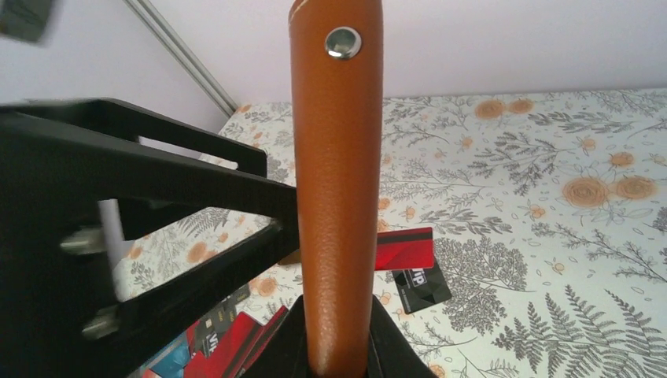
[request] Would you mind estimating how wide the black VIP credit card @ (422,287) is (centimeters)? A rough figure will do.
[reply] Approximately 5 cm.
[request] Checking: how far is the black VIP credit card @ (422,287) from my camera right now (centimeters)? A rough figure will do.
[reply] Approximately 38 cm.
